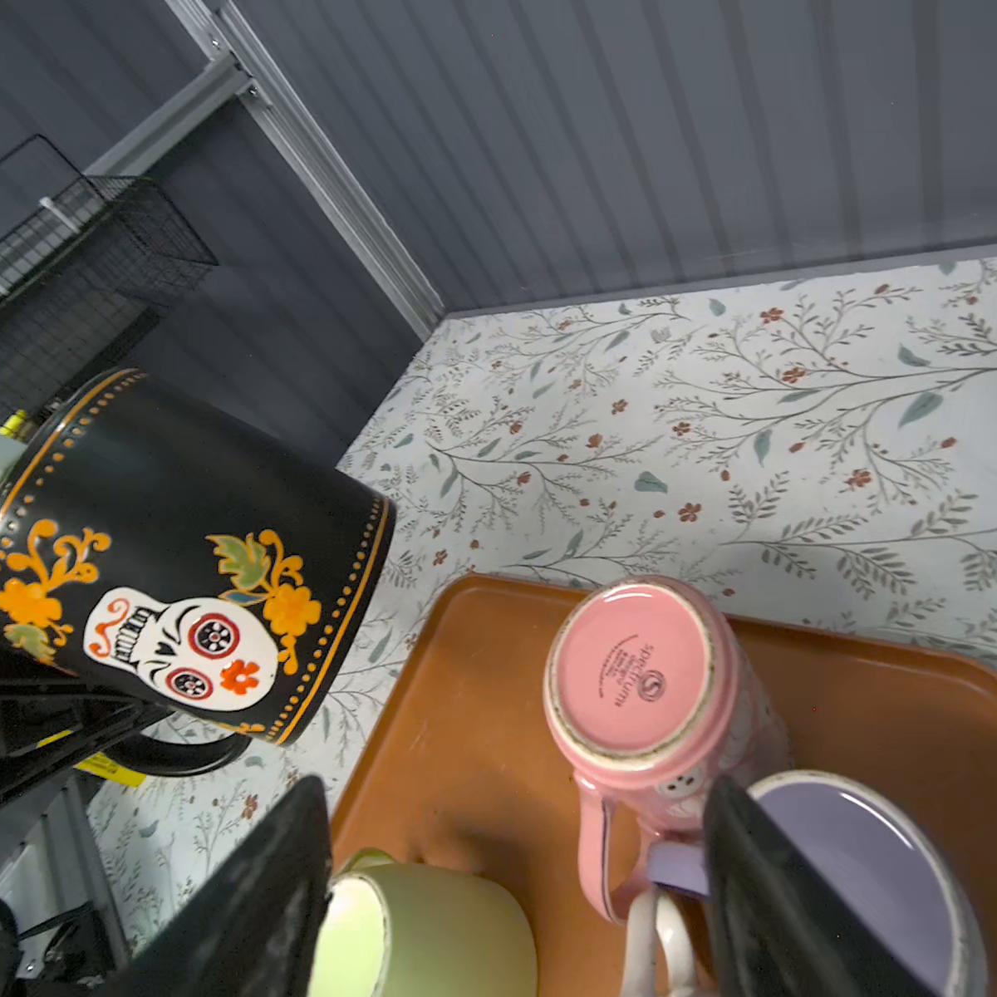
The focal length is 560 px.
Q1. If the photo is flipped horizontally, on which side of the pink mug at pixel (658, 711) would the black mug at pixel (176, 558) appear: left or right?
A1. right

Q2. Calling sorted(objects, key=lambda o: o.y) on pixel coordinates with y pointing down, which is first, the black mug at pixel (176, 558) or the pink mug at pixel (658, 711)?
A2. the black mug

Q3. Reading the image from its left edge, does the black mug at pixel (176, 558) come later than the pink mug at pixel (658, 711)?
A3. no

